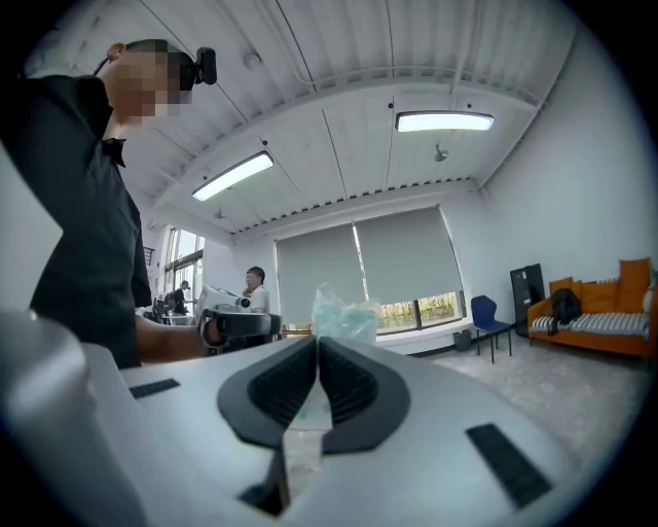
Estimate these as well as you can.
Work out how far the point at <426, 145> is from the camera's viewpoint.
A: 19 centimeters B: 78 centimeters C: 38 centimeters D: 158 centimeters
D: 158 centimeters
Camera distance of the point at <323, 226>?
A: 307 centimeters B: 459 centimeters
A: 307 centimeters
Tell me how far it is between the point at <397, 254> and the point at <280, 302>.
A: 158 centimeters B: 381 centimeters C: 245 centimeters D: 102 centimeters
C: 245 centimeters
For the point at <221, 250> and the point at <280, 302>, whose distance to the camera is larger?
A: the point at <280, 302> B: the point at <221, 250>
B: the point at <221, 250>
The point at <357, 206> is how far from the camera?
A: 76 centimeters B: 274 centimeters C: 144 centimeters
B: 274 centimeters
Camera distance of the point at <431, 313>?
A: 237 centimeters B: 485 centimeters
A: 237 centimeters
